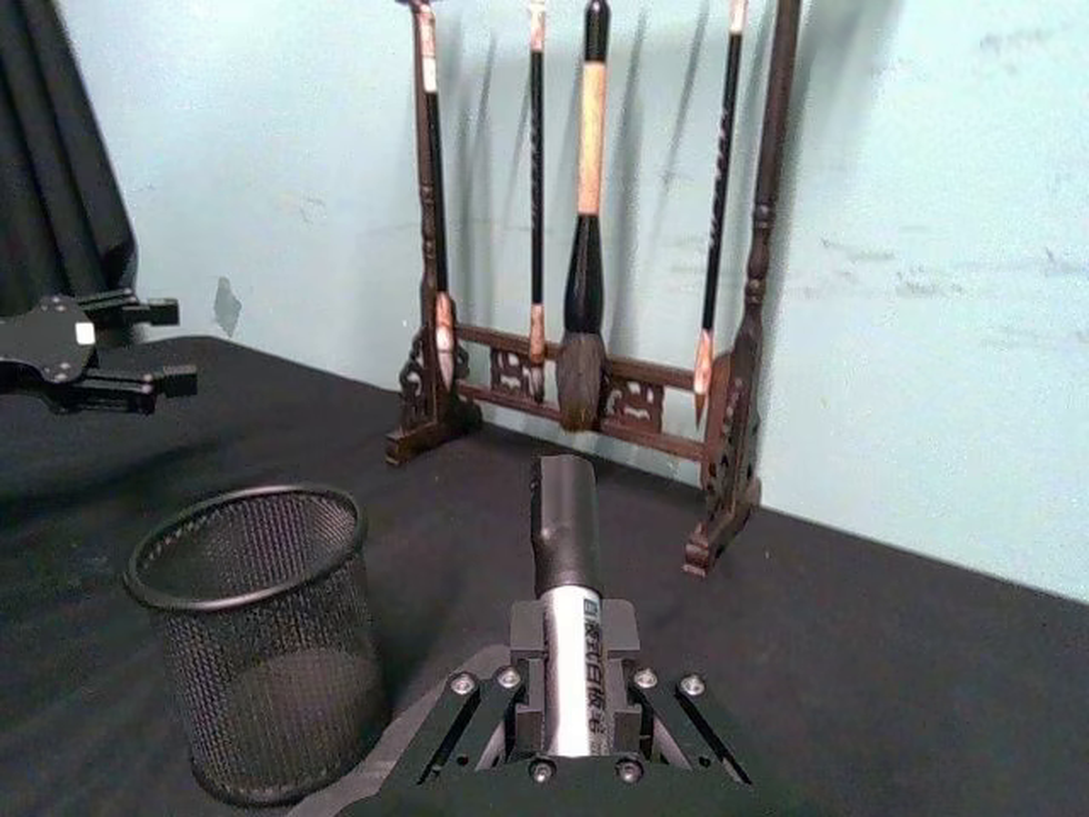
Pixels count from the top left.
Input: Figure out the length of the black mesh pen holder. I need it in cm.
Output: It's 12.5 centimeters long.
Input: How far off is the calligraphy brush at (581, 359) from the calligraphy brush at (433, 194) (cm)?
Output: Straight line: 17.1 centimeters.
